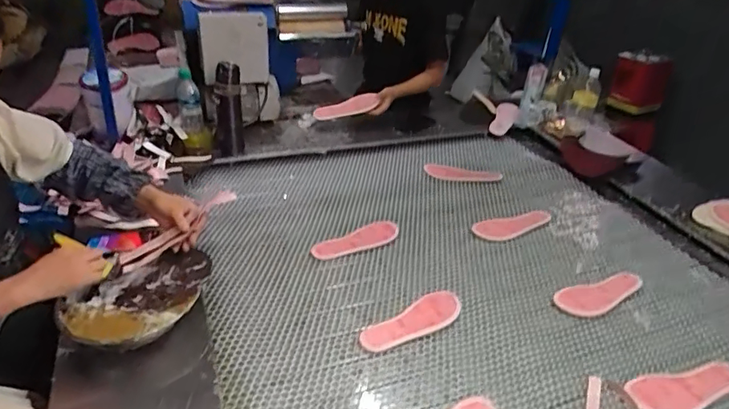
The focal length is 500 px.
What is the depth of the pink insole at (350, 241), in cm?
122.0
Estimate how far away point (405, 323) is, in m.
0.990
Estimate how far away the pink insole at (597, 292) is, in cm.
109.5
